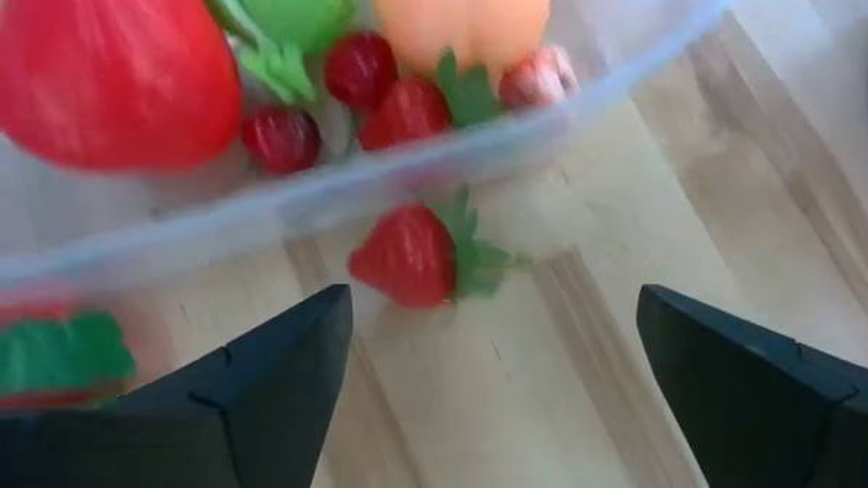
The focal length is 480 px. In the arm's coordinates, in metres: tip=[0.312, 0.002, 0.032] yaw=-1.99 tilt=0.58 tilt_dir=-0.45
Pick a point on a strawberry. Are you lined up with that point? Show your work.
Strawberry: at (415, 257)
Going straight down, the gripper lands at: (493, 312)
Error right in the image ≈ -0.024 m
Error up in the image ≈ 0.014 m
Image right, in the arm's axes = (cos(yaw), sin(yaw)) = (cos(-1.99), sin(-1.99)) = (-0.407, -0.913)
Image up, in the arm's axes = (-sin(yaw), cos(yaw)) = (0.913, -0.407)
Move = error right × image right + error up × image up = -0.024 × (-0.407, -0.913) + 0.014 × (0.913, -0.407) = (0.023, 0.016) m
Target = tip + move = (0.312, 0.002) + (0.023, 0.016) = (0.335, 0.018) m
Distance to move = √(0.023² + 0.016²) = 0.028 m
Lined up (within 0.02 m)? 0.028 ≥ 0.02, so no
